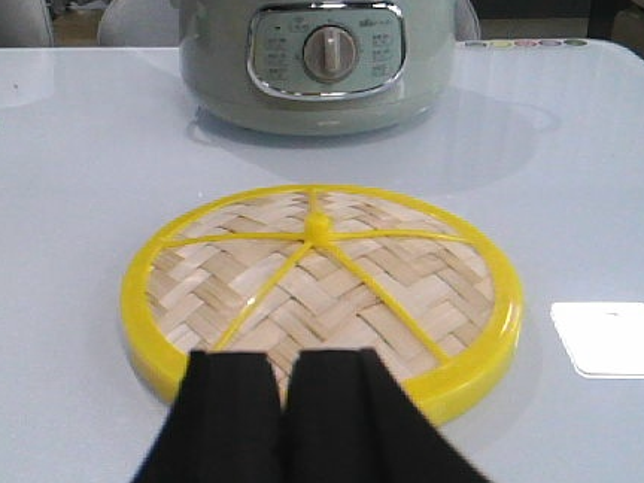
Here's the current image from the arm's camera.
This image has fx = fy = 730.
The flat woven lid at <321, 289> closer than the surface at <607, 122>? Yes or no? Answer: yes
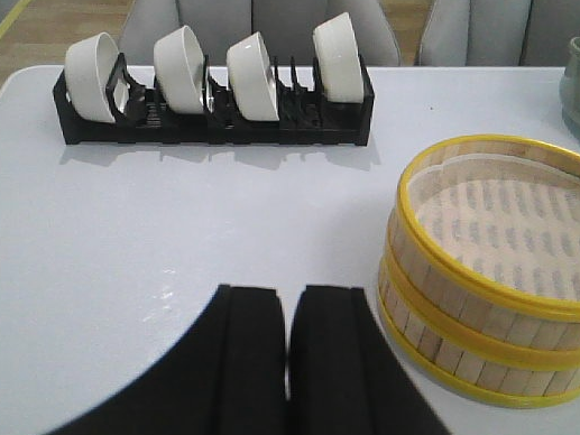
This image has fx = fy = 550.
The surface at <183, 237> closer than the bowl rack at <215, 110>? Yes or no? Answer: yes
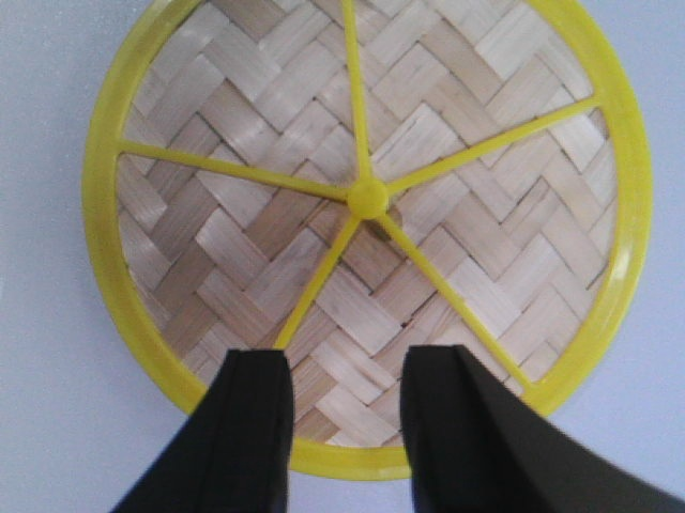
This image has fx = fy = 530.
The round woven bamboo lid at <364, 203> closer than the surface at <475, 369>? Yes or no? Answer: no
